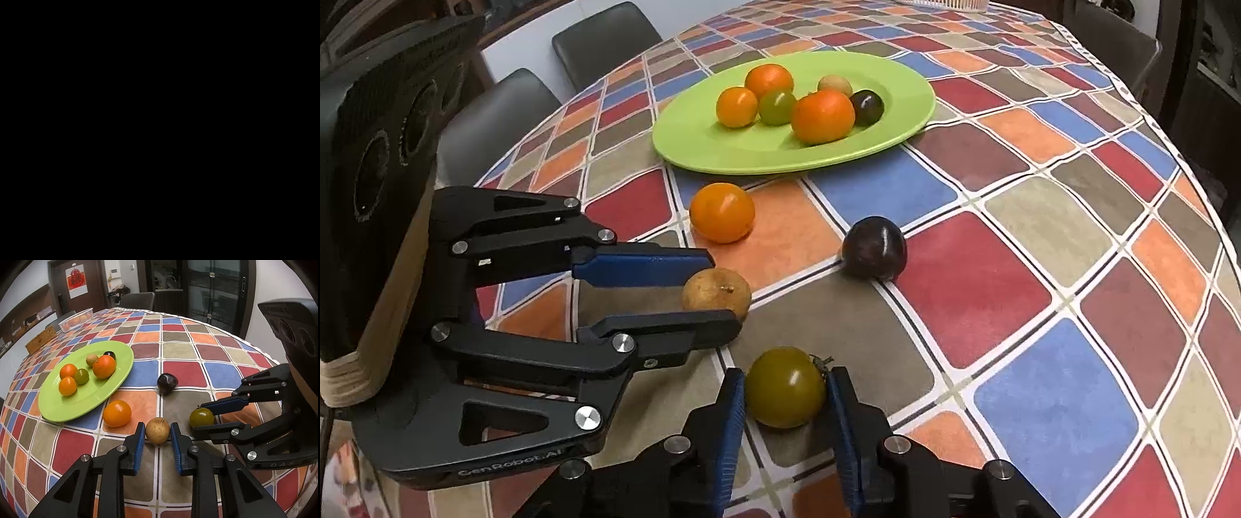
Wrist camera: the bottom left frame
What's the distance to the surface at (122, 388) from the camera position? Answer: 18.3 centimetres
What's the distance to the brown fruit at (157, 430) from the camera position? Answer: 11.2 centimetres
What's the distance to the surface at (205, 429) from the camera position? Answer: 10.7 centimetres
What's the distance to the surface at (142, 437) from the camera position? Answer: 10.1 centimetres
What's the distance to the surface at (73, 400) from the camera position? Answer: 16.8 centimetres
